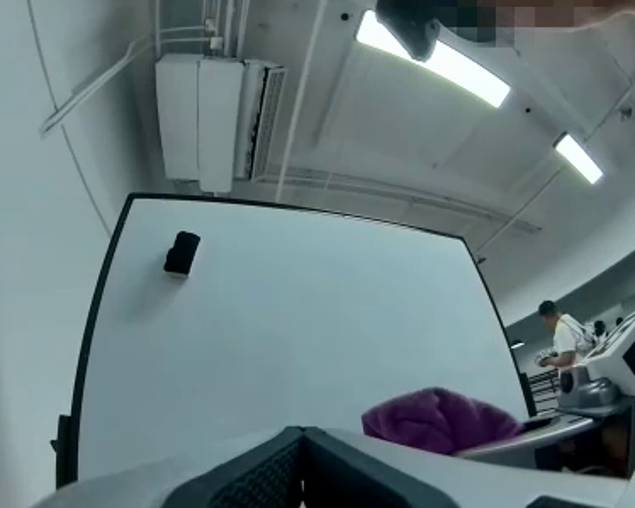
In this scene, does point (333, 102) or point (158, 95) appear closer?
point (158, 95)

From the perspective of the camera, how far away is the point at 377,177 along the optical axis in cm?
283.8

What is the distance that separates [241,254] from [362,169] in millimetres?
2404

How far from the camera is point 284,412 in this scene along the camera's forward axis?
1.366ft

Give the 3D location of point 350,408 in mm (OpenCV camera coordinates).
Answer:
(72, 309, 457)

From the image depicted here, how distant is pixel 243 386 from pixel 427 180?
310.6 centimetres

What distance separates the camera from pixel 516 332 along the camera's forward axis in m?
4.26

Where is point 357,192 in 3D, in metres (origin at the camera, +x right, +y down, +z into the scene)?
(0.450, -0.695, 2.918)

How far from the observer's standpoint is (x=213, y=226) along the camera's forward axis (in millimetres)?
632

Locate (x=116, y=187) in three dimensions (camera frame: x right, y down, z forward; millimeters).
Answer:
(-1206, -451, 1313)

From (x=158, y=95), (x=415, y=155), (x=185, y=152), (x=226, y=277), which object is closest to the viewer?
(x=226, y=277)

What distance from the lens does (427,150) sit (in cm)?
261.8

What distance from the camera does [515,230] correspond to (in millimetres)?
3756

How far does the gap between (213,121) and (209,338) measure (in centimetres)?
156.7

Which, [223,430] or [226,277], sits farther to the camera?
[226,277]

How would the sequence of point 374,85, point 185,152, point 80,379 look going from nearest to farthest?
point 80,379 → point 185,152 → point 374,85

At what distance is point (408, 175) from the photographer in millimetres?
2860

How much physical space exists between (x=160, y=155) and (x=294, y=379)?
224.7cm

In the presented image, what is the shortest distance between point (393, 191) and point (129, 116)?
2565mm

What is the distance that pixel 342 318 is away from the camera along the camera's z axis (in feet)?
1.92

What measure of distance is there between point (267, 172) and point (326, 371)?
239.3 centimetres

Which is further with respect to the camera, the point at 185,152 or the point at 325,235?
the point at 185,152

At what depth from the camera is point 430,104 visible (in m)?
2.20
